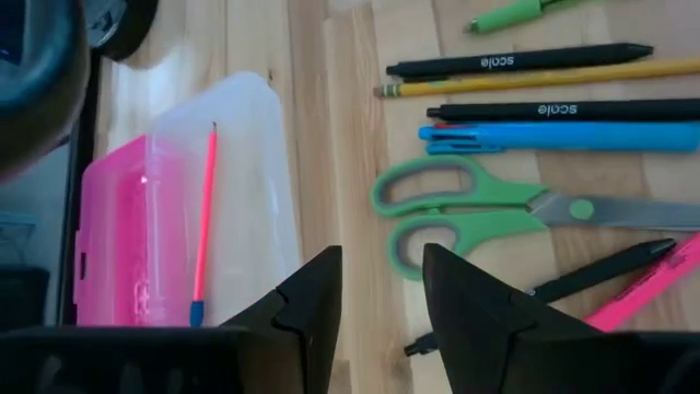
* **finger alignment to the black pen at (x=591, y=268):** right: 10.8 cm, down: 3.5 cm
* **distance, fingertips to the green scissors at (x=481, y=211):** 11.3 cm
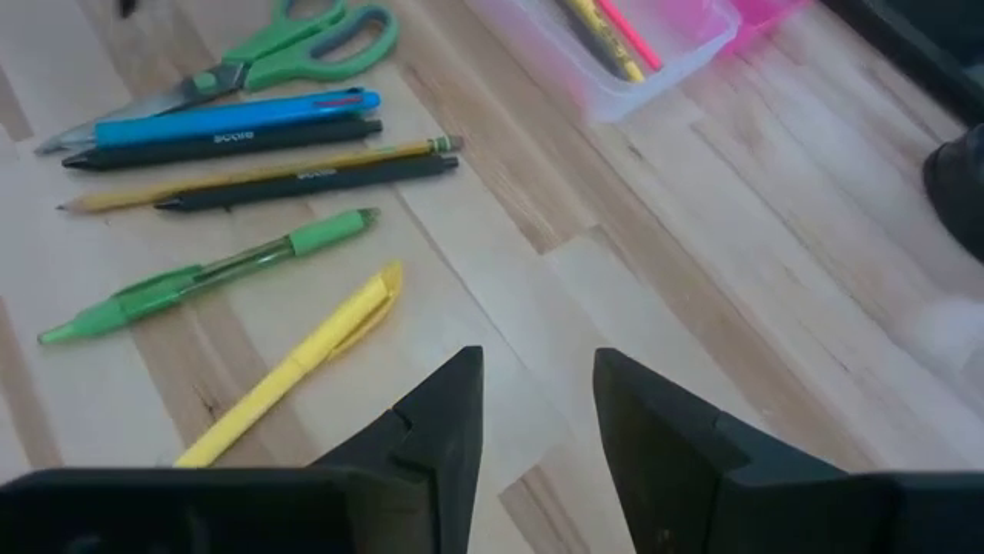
* **finger alignment to the blue pen at (x=231, y=119):** left: 14.1 cm, up: 4.5 cm
* **distance, fingertips to the green pen at (x=216, y=276):** 17.1 cm
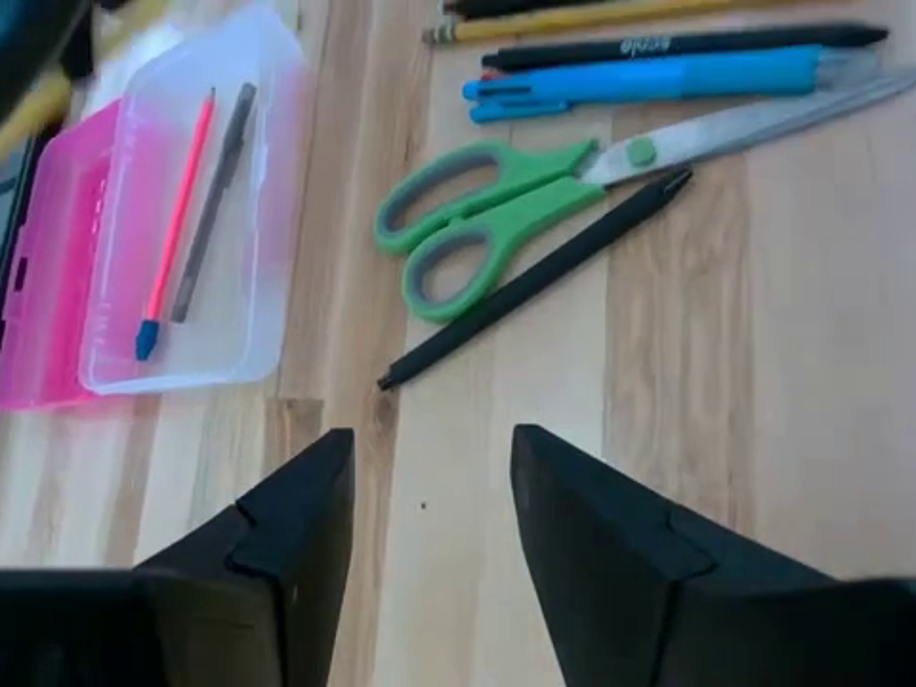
* **finger alignment to the scissors at (x=500, y=201):** right: 3.9 cm, up: 2.6 cm
